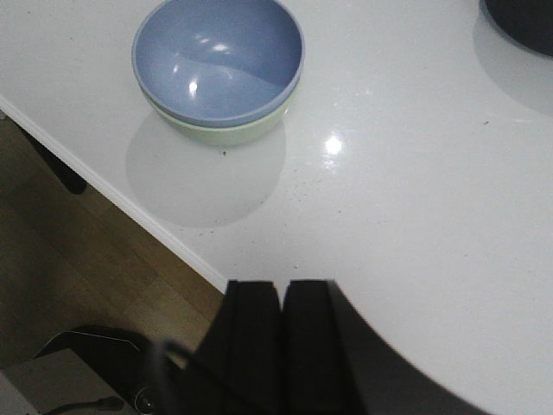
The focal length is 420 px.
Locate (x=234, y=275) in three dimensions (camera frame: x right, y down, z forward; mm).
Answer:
(-31, 61, 332)

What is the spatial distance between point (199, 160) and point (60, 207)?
1050mm

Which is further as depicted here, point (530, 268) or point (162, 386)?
point (530, 268)

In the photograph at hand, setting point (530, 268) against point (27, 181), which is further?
point (27, 181)

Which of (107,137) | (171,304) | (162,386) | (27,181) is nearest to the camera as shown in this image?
(162,386)

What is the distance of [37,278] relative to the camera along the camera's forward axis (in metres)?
1.177

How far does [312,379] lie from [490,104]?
404mm

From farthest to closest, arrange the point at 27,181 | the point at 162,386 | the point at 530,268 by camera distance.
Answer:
1. the point at 27,181
2. the point at 530,268
3. the point at 162,386

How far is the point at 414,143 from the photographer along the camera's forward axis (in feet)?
1.275

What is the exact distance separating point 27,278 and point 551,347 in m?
1.236

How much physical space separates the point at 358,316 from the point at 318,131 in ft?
1.016

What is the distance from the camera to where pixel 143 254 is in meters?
1.203

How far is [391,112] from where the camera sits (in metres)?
0.403

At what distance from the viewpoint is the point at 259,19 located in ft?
1.213

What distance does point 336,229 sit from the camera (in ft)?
1.151

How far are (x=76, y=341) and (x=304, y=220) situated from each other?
83.5cm

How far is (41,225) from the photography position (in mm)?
1238

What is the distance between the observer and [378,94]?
412 mm

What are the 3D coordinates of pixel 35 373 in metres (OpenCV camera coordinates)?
(-0.411, 0.305, 0.741)

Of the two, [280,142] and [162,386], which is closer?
[162,386]

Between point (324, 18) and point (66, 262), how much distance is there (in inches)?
41.04

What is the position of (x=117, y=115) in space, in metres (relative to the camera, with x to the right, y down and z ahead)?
(-0.145, -0.076, 0.395)

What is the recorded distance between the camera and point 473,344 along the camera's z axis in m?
0.314
